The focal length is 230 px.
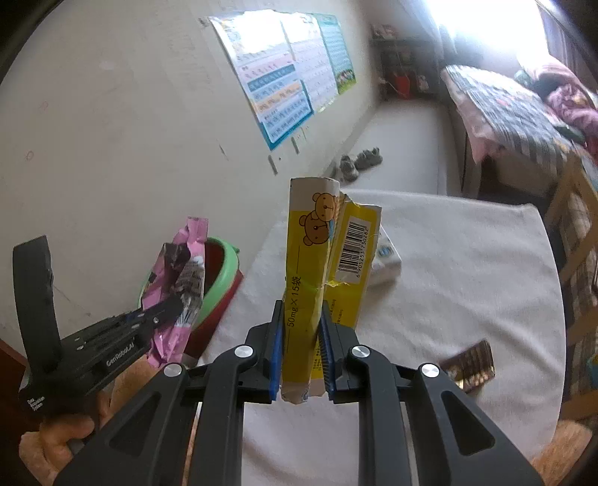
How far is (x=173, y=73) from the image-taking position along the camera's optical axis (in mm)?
408

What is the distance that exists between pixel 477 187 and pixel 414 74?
2.180 metres

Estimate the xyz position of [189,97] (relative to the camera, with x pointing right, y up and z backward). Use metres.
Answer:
(-0.308, 0.434, -0.481)

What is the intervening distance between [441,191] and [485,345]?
1.012 m

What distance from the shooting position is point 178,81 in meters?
0.432

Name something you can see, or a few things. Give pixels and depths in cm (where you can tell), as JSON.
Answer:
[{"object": "bin", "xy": [221, 276], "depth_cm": 34.3}, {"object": "bed", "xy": [515, 108]}, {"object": "wooden chair", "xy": [575, 232]}, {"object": "dark shiny wrapper", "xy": [471, 362], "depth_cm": 17.7}, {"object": "white-clothed table", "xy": [467, 280], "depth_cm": 25.7}]

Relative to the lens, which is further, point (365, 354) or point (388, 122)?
point (388, 122)

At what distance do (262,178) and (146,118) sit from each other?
1.589ft

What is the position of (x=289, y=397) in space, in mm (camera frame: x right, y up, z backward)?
(-5, -79, -108)

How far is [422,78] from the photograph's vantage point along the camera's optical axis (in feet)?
5.464

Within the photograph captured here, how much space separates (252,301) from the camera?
13.75 inches

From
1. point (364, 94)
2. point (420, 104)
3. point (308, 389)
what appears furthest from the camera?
point (420, 104)

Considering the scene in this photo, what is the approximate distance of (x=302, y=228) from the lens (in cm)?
9.3

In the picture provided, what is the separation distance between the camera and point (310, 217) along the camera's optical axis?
92mm

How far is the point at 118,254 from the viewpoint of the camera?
1.420ft

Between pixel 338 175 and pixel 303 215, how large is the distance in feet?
4.198

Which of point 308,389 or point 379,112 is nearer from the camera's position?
point 308,389

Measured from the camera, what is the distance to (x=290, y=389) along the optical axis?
0.107 m
